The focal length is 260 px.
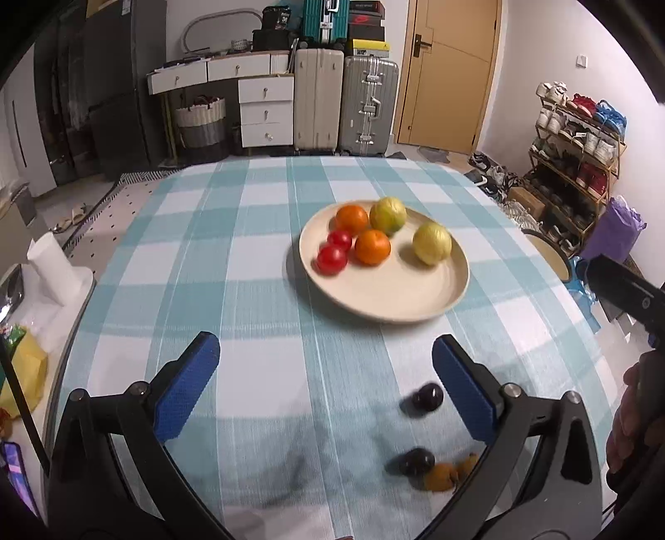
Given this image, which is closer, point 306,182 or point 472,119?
point 306,182

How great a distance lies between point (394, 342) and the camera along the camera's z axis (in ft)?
0.802

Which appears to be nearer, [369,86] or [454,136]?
[369,86]

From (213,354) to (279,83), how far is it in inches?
68.57

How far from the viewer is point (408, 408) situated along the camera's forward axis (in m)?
0.194

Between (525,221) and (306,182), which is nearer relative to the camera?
(306,182)

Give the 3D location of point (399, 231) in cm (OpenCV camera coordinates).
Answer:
(10.9, -4.3, 36.8)

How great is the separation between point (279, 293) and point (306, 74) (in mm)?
1619

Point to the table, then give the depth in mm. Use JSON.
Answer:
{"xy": [249, 249], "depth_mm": 330}

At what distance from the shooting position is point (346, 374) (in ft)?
0.716

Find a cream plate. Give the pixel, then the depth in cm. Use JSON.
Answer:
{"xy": [398, 290], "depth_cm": 29.0}

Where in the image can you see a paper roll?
(52, 266)

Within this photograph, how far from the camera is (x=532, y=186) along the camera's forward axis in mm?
1402

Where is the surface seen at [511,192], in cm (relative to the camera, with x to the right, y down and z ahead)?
(130.5, -47.7, 141.2)

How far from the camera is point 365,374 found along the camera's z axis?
218mm

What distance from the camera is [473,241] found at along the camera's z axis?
0.379 m

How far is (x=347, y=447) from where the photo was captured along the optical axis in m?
0.168

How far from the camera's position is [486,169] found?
200.4 cm

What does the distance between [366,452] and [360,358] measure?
0.092 metres

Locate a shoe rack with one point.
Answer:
[582,166]

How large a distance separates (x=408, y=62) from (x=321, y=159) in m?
2.076
